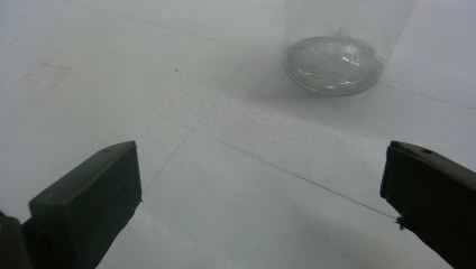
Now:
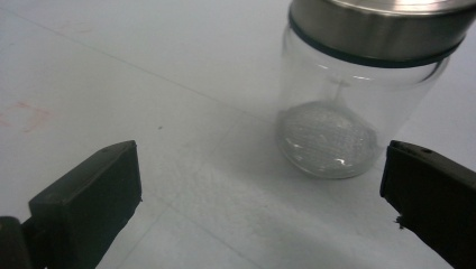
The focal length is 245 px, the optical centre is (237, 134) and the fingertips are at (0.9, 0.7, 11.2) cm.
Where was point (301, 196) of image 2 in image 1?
[312, 112]
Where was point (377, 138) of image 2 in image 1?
[378, 56]
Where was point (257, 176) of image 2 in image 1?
[270, 100]
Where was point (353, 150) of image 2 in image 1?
[357, 71]
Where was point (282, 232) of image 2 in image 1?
[297, 141]
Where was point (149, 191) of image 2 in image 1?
[173, 119]
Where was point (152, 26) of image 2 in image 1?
out of view
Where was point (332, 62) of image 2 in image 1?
out of view
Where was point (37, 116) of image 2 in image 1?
[61, 71]
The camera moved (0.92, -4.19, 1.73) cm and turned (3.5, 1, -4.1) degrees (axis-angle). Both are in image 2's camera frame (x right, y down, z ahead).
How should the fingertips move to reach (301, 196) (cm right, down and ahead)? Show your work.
In image 1: (312, 112)
Lens distortion: small
Corrected for the turn = (312, 112) rotated by (-3.5, -1, 4.1) degrees = (308, 132)
Shift in y = 132 − 196 = -64 px
Pixels from centre = 132 − 134 = -2 px
Depth = (focal length × move down − pixels from centre × move ahead) / shift = (245 × (-4.19) − (-2) × 1.73) / (-64) = (-1026.55 − (-3.46)) / (-64) = -1023.09 / (-64) = 16.0 cm
Right of the camera = (x − centre x) × depth / focal length = (301 − 237) × 16.0 / 245 = 4.2 cm
Down from the camera = (y − centre y) × depth / focal length = (196 − 134) × 16.0 / 245 = 4.0 cm
From the fingertips = (right, down, depth) − fingertips = (4.2, 4.0, 16.0) − (0.9, 0.7, 11.2) = (3.3, 3.3, 4.8) cm
Between the fingers? no
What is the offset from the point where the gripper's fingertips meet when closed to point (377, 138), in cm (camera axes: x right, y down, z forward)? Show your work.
In image 1: (378, 56)
Lens distortion: small
Corrected for the turn = (378, 56) rotated by (-3.5, -1, 4.1) degrees = (375, 83)
Shift in y = 83 − 138 = -55 px
Pixels from centre = 83 − 134 = -51 px
Depth = (focal length × move down − pixels from centre × move ahead) / shift = (245 × (-4.19) − (-51) × 1.73) / (-55) = (-1026.55 − (-88.23)) / (-55) = -938.32 / (-55) = 17.1 cm
Right of the camera = (x − centre x) × depth / focal length = (377 − 237) × 17.1 / 245 = 9.8 cm
Down from the camera = (y − centre y) × depth / focal length = (138 − 134) × 17.1 / 245 = 0.3 cm
From the fingertips = (right, down, depth) − fingertips = (9.8, 0.3, 17.1) − (0.9, 0.7, 11.2) = (8.9, -0.4, 5.9) cm
Between the fingers? no
